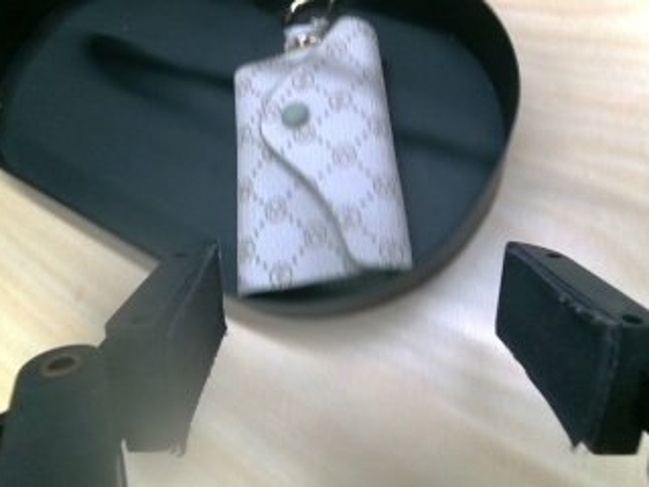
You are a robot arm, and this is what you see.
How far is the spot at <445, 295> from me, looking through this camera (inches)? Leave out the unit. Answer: 6.2
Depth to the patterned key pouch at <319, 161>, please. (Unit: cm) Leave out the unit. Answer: 15.5
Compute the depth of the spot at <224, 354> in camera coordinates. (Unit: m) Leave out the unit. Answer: 0.170
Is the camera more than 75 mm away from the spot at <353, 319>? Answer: yes
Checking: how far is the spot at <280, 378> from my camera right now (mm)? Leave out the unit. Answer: 161
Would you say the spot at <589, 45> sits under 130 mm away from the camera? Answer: no
